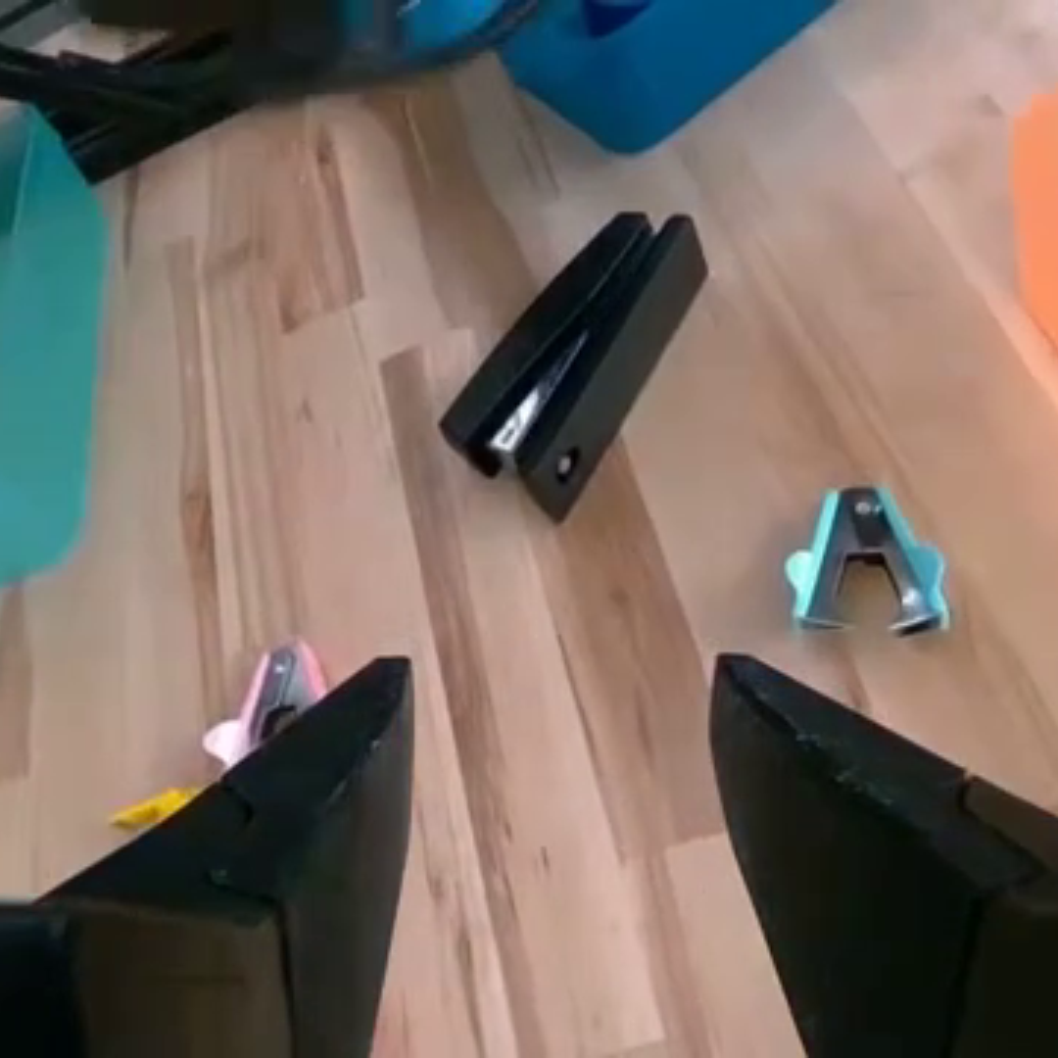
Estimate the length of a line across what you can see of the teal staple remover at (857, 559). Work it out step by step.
Physical size ~ 4.4 cm
Edge pixels: (786, 559), (941, 559)
Size in the image = 941 - 786 = 155 px
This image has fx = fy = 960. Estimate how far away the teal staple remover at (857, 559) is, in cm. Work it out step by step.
Distance = focal length * physical size / size in the image = 960 * 4.4 / 155 = 27.3 cm
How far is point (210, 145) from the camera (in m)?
0.542
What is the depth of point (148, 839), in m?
0.066
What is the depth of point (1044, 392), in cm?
31.1
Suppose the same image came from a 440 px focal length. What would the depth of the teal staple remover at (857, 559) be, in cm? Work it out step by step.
Distance = focal length * physical size / size in the image = 440 * 4.4 / 155 = 12.5 cm
